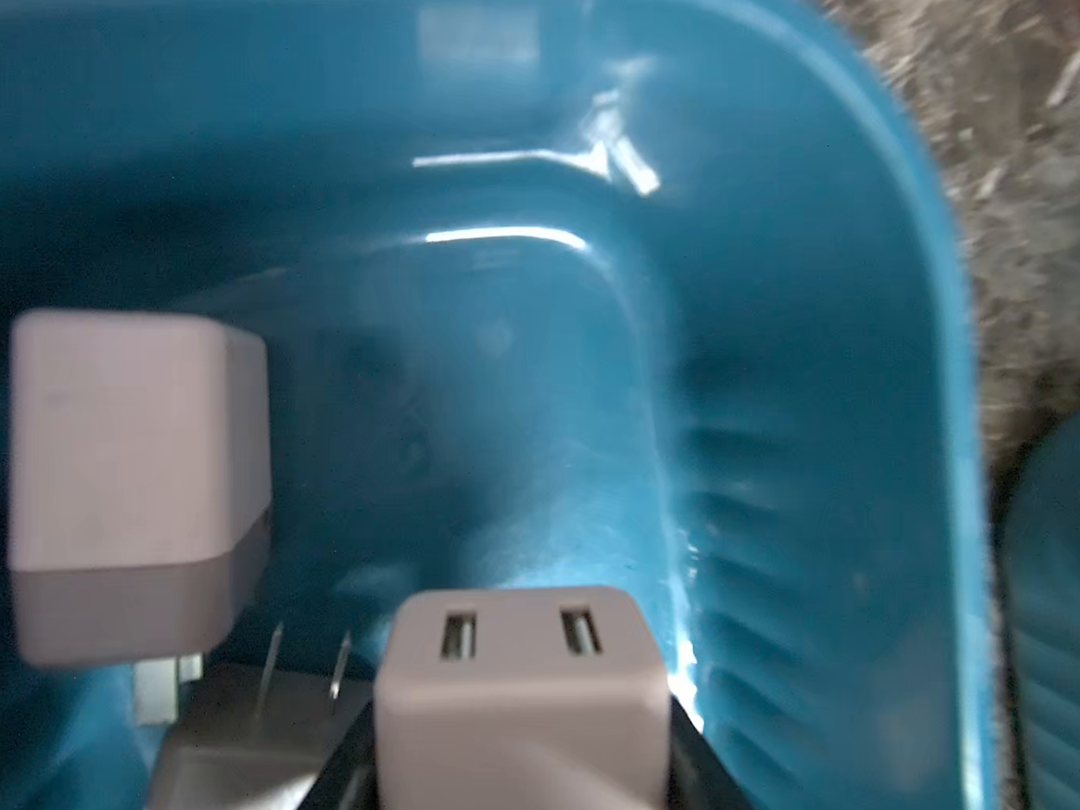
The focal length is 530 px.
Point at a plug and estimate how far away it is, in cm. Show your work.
Location: (523, 681)
Opposite edges: (376, 745), (669, 745)
Apparent size = 669 - 376 = 293 px
Actual size ~ 3.9 cm
Depth = focal length * actual size / apparent size = 530 * 3.9 / 293 = 7.1 cm
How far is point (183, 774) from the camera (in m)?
0.096
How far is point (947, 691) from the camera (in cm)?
8.8
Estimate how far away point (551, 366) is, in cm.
12.6
